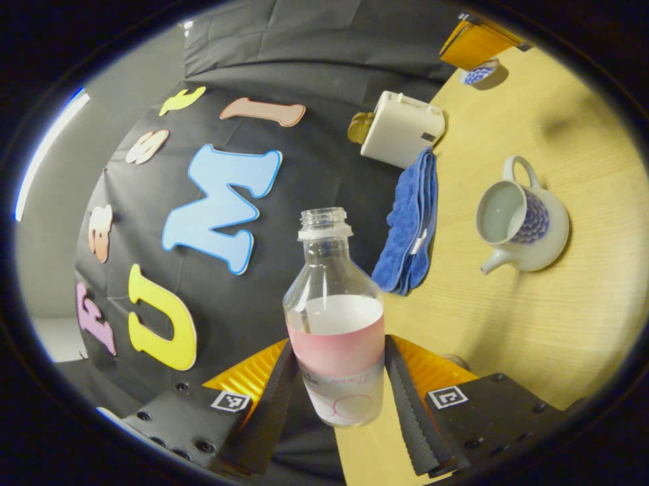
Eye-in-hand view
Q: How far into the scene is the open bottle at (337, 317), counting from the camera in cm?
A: 10.4
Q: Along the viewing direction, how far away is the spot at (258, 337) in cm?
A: 49.7
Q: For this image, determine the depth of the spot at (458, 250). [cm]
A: 32.0
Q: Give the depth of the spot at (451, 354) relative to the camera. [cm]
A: 23.1
